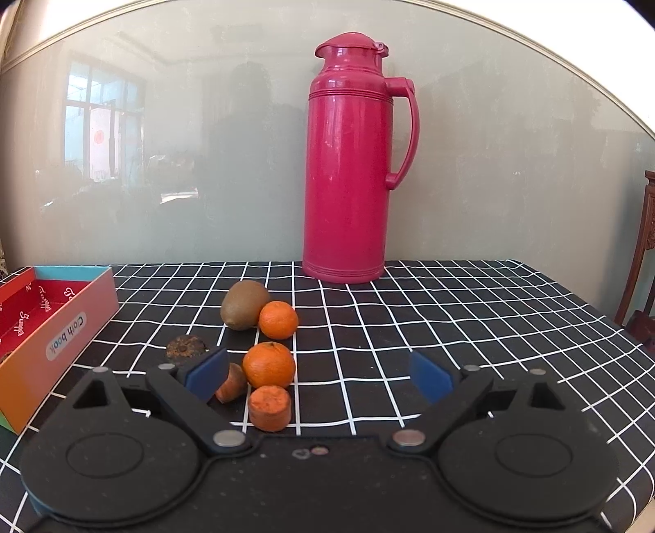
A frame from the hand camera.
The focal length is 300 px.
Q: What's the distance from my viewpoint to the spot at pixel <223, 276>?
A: Around 45.2 cm
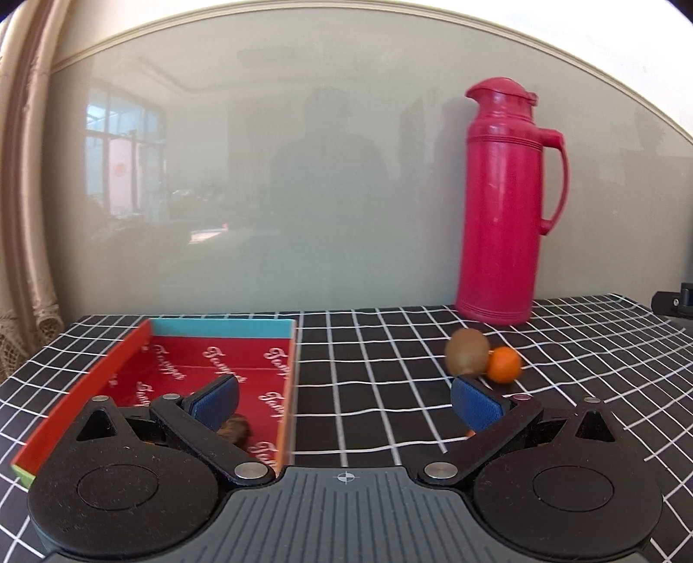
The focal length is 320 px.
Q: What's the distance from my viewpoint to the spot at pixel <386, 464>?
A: Around 21.1 cm
